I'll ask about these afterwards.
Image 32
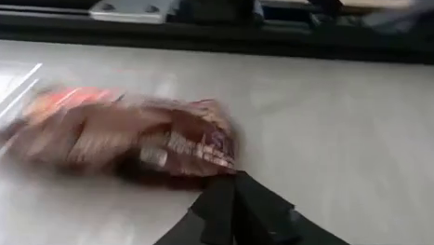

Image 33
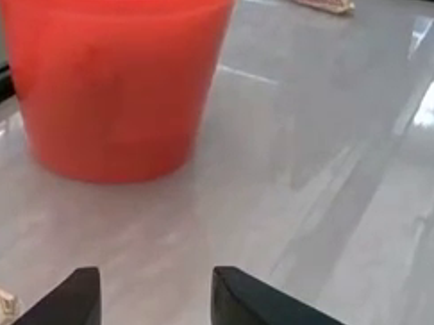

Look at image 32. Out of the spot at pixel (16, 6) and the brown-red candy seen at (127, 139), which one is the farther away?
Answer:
The spot at pixel (16, 6) is farther.
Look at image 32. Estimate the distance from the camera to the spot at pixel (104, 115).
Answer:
It's about 0.121 meters away.
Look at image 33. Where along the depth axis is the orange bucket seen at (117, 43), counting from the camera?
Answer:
I'd estimate 0.296 meters.
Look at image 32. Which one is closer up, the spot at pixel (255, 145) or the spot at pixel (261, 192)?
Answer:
Closer: the spot at pixel (261, 192)
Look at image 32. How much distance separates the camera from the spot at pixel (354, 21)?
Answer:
Around 0.211 meters.
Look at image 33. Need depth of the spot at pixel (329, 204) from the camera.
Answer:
Estimated at 0.376 meters.
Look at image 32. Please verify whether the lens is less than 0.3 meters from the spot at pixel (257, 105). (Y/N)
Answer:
Y
